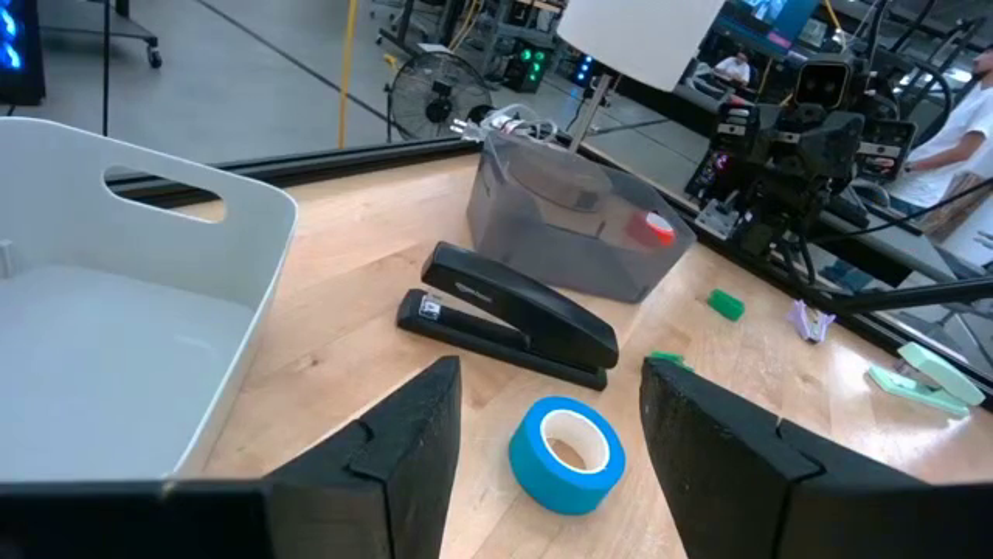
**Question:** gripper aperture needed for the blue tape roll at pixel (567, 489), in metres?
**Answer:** About 0.058 metres.

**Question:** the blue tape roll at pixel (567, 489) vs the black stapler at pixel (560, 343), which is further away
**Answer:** Probably the black stapler.

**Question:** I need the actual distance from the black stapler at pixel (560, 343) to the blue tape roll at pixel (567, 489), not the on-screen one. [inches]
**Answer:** 4.3 inches

